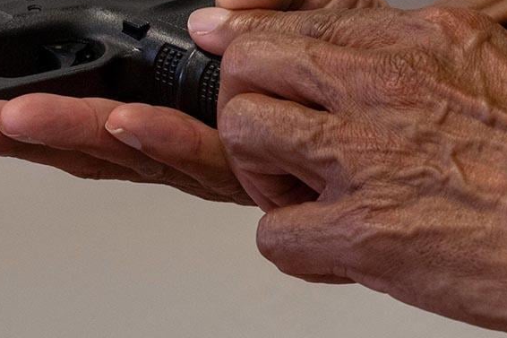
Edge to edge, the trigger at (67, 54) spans 0.9 cm.
